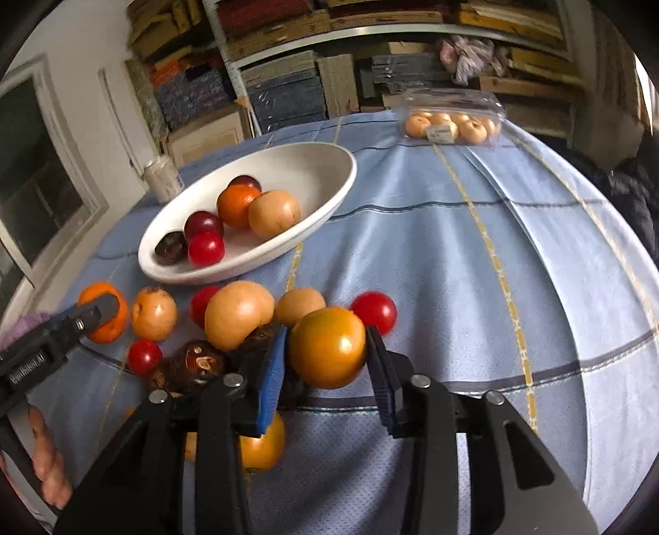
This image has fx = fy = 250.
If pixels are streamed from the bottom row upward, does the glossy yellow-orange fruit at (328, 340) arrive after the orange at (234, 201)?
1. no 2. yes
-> 1.
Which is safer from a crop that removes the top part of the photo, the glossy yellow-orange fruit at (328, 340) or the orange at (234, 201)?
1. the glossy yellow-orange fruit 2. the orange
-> 1.
